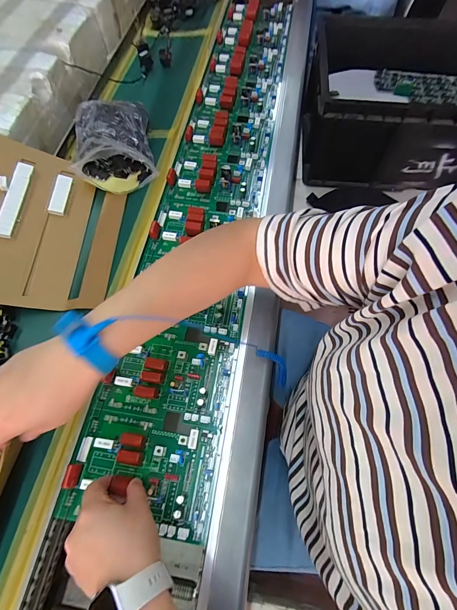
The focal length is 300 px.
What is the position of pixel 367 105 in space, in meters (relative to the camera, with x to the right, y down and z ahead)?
(0.298, -0.423, 0.645)

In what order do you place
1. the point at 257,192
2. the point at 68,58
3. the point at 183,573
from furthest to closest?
the point at 68,58 → the point at 257,192 → the point at 183,573

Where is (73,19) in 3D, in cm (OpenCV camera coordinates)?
(-32.2, -59.3, 65.8)

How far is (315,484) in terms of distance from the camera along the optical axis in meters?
0.294

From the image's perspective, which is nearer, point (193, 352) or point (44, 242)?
point (193, 352)

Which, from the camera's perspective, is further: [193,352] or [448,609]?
[193,352]

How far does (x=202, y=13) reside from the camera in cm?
78.0

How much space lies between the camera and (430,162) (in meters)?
0.753

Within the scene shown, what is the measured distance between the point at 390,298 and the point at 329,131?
24.20 inches

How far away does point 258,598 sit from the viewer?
0.470 meters

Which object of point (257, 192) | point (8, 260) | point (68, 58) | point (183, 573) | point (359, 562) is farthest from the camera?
point (68, 58)

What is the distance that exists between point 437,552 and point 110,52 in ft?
3.444

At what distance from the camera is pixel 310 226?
29.8 centimetres

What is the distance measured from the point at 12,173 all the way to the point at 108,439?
0.449 metres

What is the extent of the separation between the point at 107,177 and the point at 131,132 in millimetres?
87

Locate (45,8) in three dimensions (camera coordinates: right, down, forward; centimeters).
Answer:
(-39.3, -63.3, 67.9)

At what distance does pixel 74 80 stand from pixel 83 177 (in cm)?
31.7

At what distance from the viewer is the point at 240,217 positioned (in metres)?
0.508

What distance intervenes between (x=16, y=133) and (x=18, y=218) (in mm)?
171

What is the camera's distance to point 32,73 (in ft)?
1.924

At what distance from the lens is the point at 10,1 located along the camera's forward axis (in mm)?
702

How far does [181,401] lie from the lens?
38.9 cm

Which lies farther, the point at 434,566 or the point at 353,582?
the point at 353,582
